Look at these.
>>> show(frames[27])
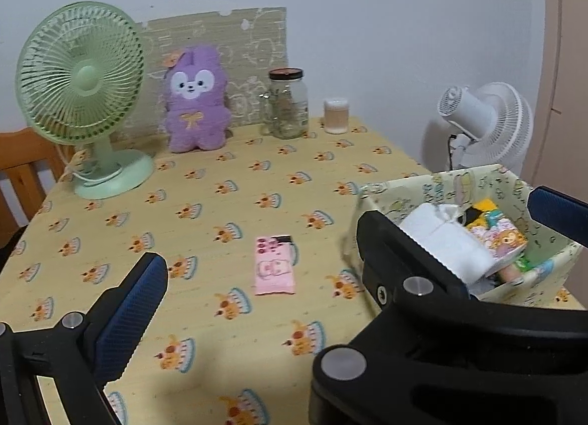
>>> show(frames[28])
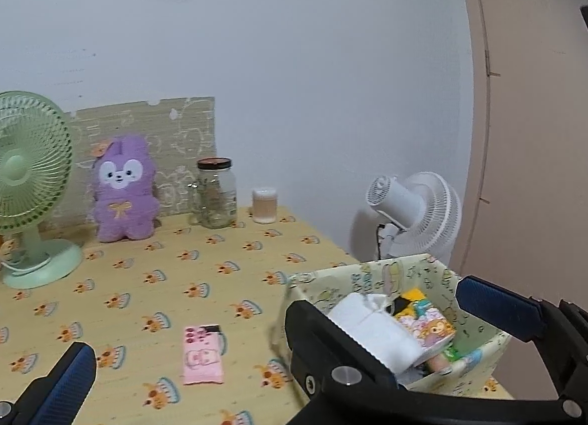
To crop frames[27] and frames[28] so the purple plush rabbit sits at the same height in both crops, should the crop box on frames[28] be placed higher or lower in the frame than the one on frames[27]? Lower.
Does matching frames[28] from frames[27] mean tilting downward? No.
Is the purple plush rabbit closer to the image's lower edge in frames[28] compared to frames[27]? Yes.
